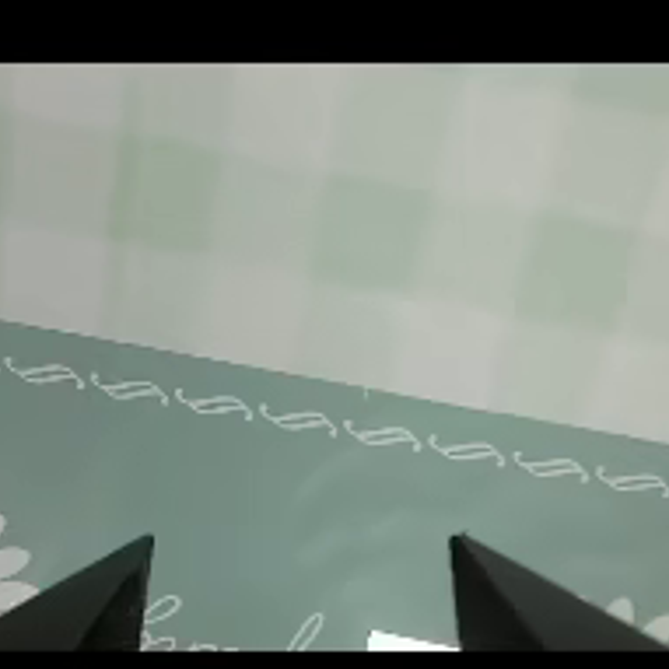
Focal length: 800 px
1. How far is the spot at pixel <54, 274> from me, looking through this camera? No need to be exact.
31 centimeters
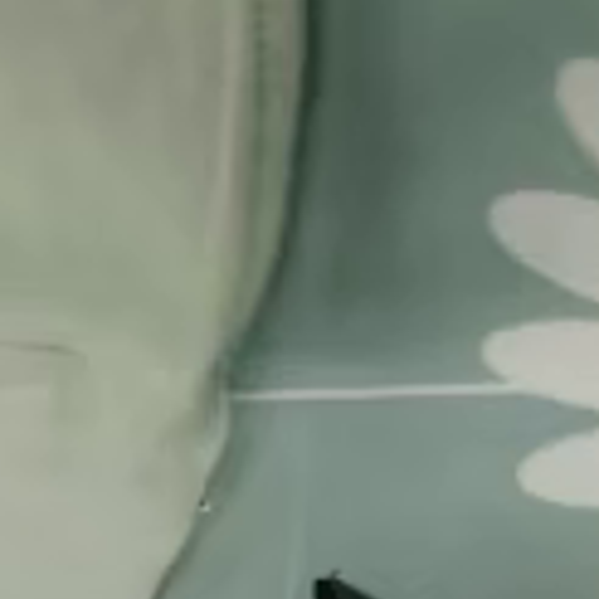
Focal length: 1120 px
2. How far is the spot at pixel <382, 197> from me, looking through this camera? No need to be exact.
18 centimeters
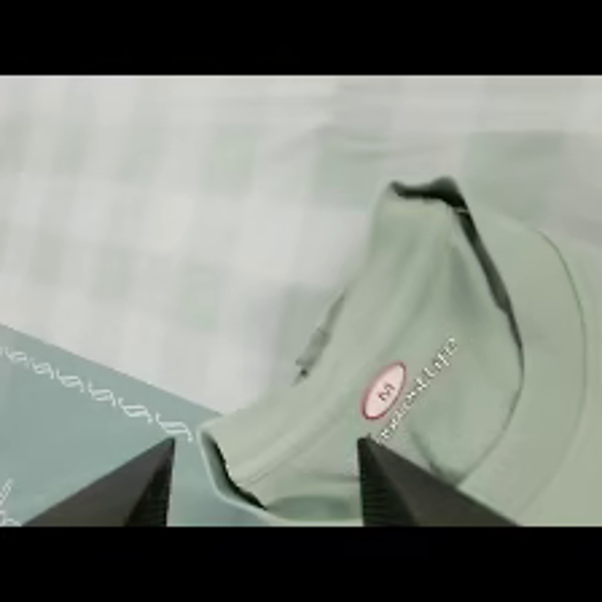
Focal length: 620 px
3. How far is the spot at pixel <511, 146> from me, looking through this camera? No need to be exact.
26 centimeters
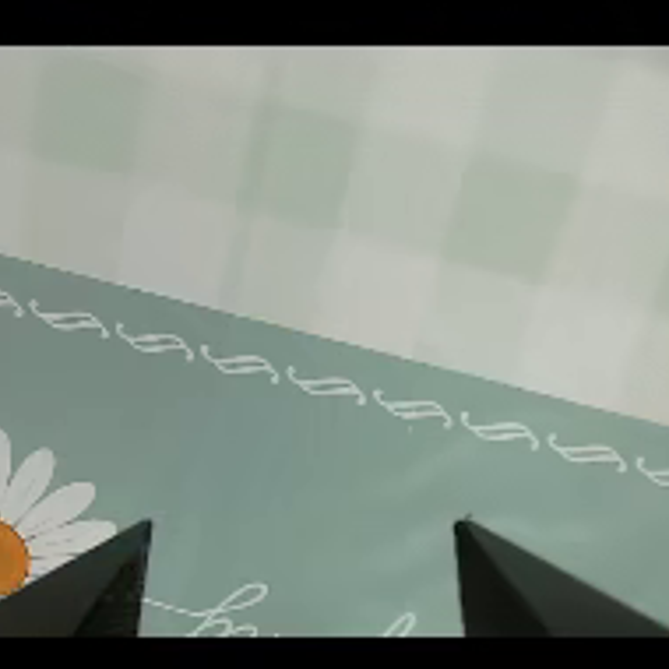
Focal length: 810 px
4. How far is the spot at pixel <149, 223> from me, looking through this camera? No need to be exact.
30 centimeters
